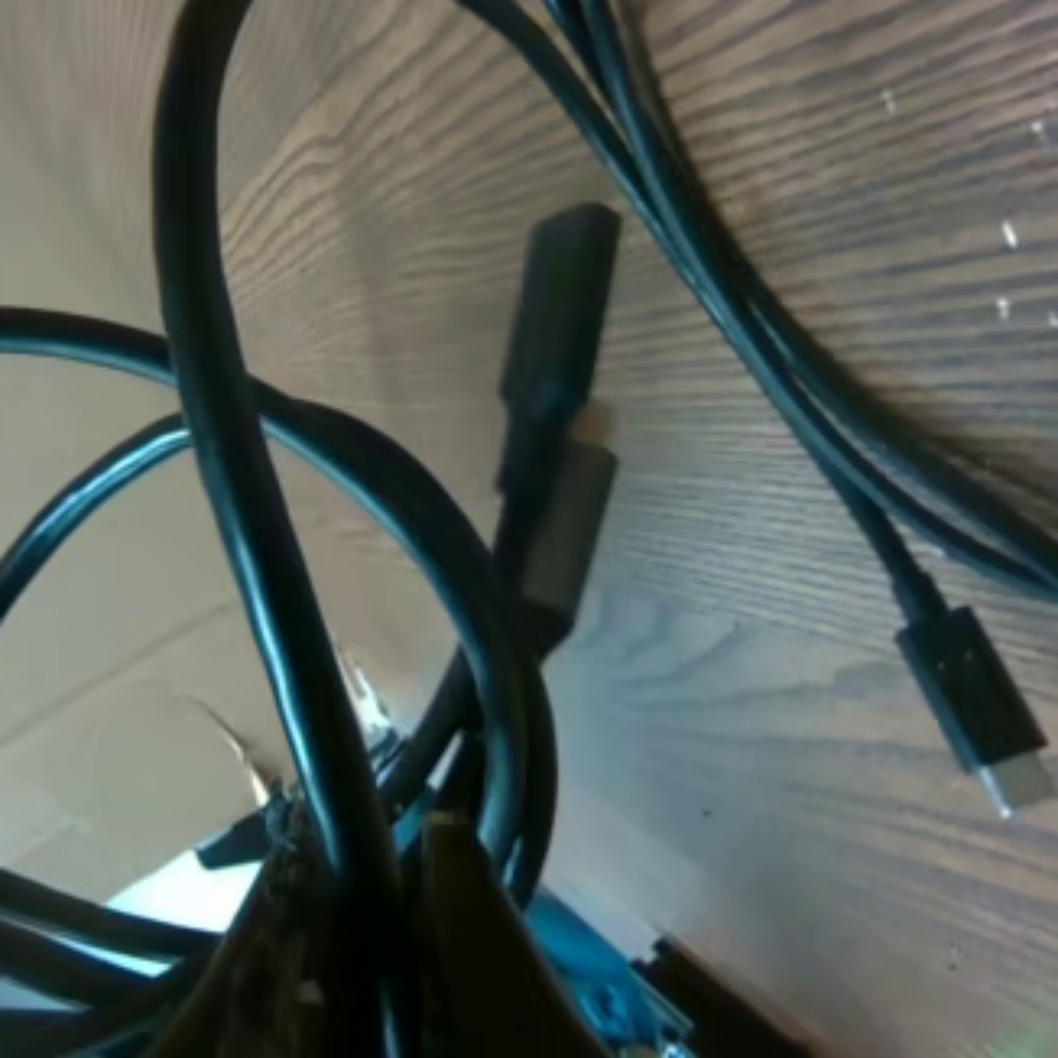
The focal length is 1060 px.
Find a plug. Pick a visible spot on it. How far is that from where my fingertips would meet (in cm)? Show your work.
Where the fingertips would meet: pixel (408, 855), depth ≈ 9.5 cm
Plug: pixel (955, 666), depth ≈ 16.4 cm
Forward = object depth - fingertip depth = 16.4 - 9.5 = 6.9 cm
Right of the fingertips ≈ 8.5 cm
Down from the fingertips ≈ -0.4 cm
Total distance = √(forward² + right² + down²) = √(6.9² + 8.5² + (-0.4)²) = 11.0 cm
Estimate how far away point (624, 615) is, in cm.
30.4
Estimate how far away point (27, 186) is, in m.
0.770
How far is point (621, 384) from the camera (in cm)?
23.6
